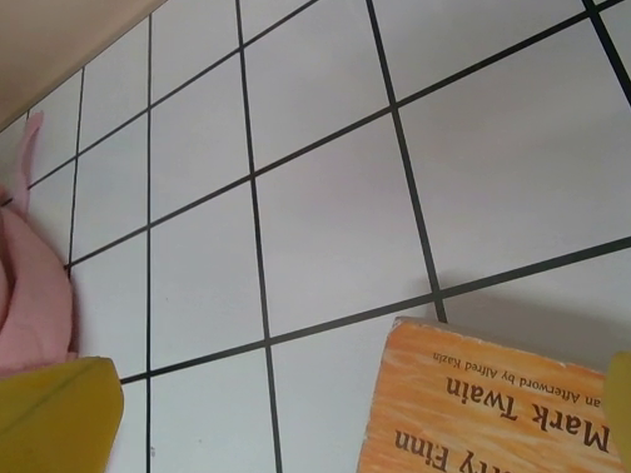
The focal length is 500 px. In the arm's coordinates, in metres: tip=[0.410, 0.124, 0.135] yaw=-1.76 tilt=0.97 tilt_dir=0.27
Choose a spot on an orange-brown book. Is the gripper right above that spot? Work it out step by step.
Orange-brown book: pixel (473, 414)
Going straight down, the gripper lands at: (517, 382)
Gap right in the image ≈ -0.017 m
Gap up in the image ≈ -0.010 m
Image right, in the arm's axes = (cos(yaw), sin(yaw)) = (cos(-1.76), sin(-1.76)) = (-0.188, -0.982)
Image up, in the arm's axes = (-sin(yaw), cos(yaw)) = (0.982, -0.188)
Move = gap right · image right + gap up · image up = -0.017 · (-0.188, -0.982) + (-0.010) · (0.982, -0.188) = (-0.007, 0.019) m
New position = tip + move = (0.410, 0.124) + (-0.007, 0.019) = (0.403, 0.143) m
Length of the move = √((-0.007)² + 0.019²) = 0.02025 m
Lined up (within 0.02 m)? 0.02025 ≥ 0.02, so no
